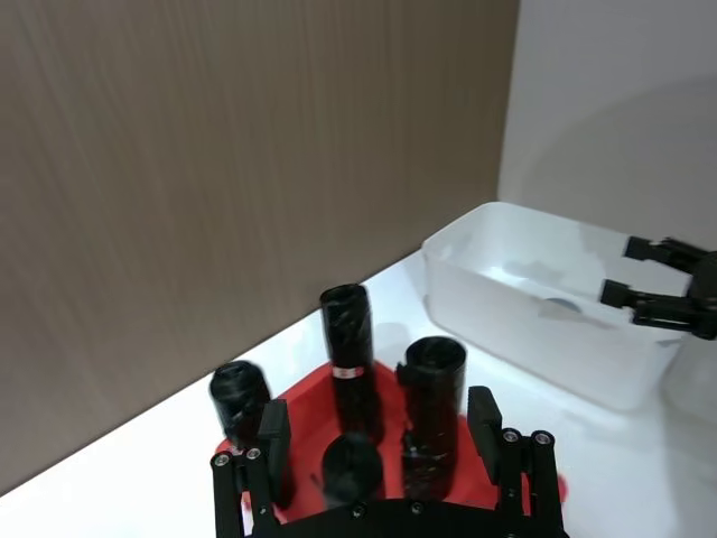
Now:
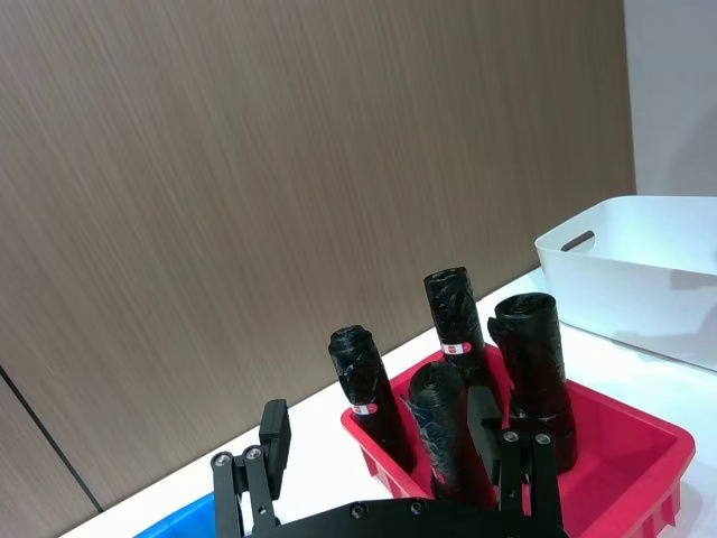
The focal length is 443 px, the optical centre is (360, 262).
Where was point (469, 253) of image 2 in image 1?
[350, 240]
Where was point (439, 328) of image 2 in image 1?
[333, 351]
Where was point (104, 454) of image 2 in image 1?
out of view
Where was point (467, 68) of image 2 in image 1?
[375, 40]
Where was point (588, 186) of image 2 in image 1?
[463, 178]
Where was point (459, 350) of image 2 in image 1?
[351, 374]
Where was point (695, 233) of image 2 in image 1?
[552, 248]
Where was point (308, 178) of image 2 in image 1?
[179, 149]
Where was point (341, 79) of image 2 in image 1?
[232, 26]
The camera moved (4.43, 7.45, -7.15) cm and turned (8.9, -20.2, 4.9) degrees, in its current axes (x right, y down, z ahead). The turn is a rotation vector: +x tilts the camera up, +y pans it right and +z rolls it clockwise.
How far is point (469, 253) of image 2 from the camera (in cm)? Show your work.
In image 1: (350, 240)
Lens distortion: small
With the camera's turn undone = (350, 240) rotated by (-8.9, 20.2, -4.9) degrees = (513, 304)
Disparity in y = 304 - 253 = 51 px
Pixels from centre = 304 - 262 = 42 px
Depth = (focal length * move down - pixels from centre * move ahead) / disparity = (443 * 7.45 - 42 * (-7.15)) / 51 = (3300.35 - (-300.3)) / 51 = 3600.65 / 51 = 70.6 cm
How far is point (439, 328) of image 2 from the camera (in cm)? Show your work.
In image 1: (333, 351)
Lens distortion: small
With the camera's turn undone = (333, 351) rotated by (-8.9, 20.2, -4.9) degrees = (508, 427)
Disparity in y = 427 - 328 = 99 px
Pixels from centre = 427 - 262 = 165 px
Depth = (focal length * move down - pixels from centre * move ahead) / disparity = (443 * 7.45 - 165 * (-7.15)) / 99 = (3300.35 - (-1179.75)) / 99 = 4480.1 / 99 = 45.3 cm
